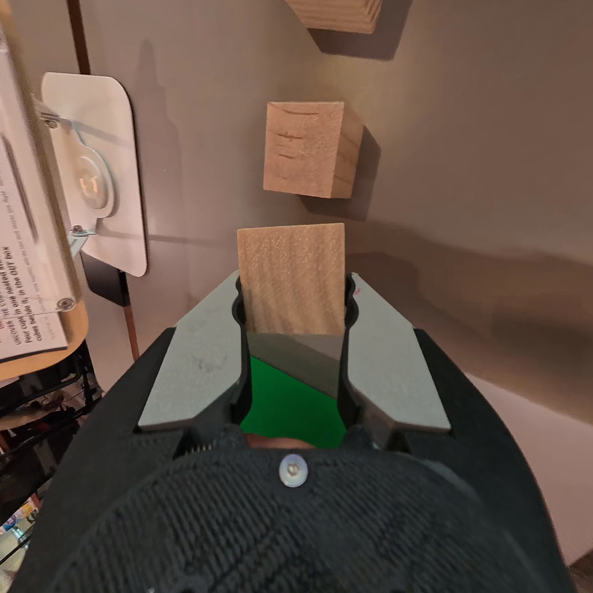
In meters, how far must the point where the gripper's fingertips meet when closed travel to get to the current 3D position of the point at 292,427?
0.16

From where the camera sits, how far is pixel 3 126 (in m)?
0.17

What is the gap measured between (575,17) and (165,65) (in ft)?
0.96

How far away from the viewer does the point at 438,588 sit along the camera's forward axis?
0.121 ft

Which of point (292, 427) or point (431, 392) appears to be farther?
point (292, 427)

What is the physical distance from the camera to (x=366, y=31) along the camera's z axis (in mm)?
160

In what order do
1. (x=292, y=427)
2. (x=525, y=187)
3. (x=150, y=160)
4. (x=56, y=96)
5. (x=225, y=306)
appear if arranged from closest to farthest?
1. (x=225, y=306)
2. (x=525, y=187)
3. (x=292, y=427)
4. (x=150, y=160)
5. (x=56, y=96)

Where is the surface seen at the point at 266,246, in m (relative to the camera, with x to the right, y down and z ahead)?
(-0.014, -0.024, 0.117)

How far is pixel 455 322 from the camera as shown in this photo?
0.643 ft

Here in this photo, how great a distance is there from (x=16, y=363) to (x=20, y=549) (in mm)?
6427

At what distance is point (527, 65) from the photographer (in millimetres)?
136

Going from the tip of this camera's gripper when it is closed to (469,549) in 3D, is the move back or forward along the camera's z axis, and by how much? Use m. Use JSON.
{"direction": "back", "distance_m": 0.112}

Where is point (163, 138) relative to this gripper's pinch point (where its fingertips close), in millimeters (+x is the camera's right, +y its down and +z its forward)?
(-139, -151, 108)

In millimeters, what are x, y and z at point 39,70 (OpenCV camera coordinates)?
(-320, -281, 309)

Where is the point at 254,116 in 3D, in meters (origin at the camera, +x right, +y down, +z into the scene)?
(-0.036, -0.153, 0.212)

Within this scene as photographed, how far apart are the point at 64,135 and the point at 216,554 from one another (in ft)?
1.54

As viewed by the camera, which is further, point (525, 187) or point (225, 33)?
point (225, 33)

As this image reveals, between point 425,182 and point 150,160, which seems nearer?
point 425,182

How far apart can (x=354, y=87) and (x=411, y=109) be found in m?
0.04

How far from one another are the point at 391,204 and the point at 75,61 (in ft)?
1.26

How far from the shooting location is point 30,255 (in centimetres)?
21.3

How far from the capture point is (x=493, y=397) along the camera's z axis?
202mm

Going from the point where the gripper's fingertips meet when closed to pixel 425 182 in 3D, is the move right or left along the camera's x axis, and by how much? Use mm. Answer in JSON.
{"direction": "right", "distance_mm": 91}

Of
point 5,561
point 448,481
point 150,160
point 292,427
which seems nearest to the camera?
point 448,481

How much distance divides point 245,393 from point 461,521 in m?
0.06

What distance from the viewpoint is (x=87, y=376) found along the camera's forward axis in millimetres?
2641

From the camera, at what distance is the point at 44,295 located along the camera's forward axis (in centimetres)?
22.8
